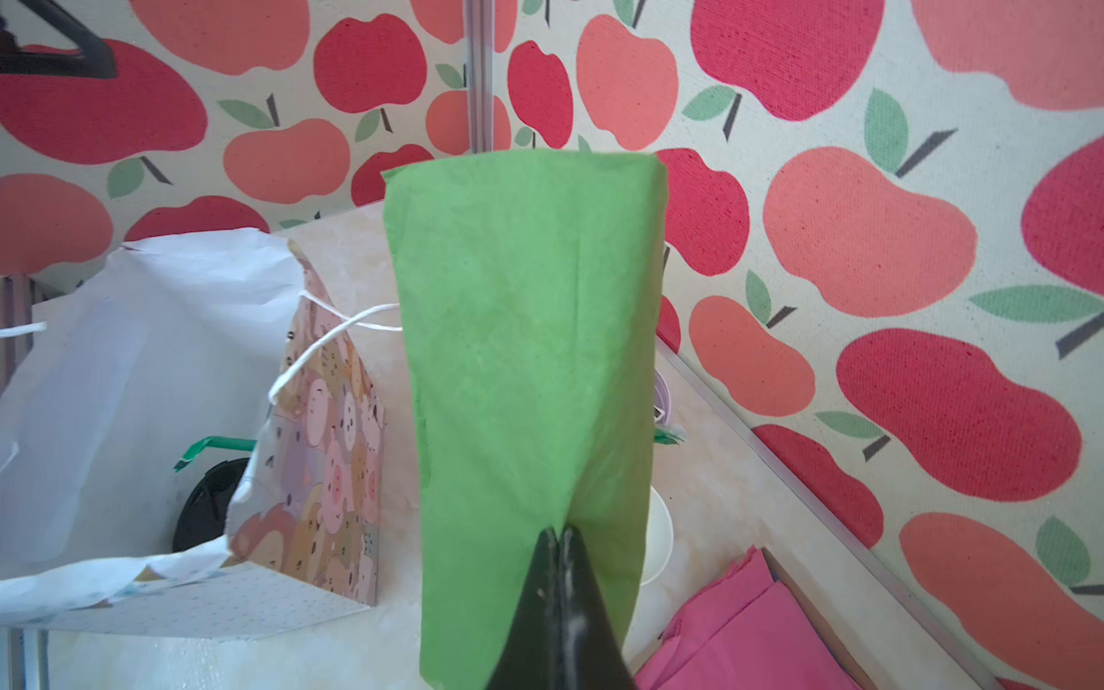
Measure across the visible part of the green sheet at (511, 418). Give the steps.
Actual size ≈ 7.0 cm
Edge pixels: (416, 426), (652, 408)
Size in pixels = sqrt((652 - 416)^2 + (426 - 408)^2) = 237 px
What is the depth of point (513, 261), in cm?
9.3
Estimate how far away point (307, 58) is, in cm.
58.5
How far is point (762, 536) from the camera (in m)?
0.473
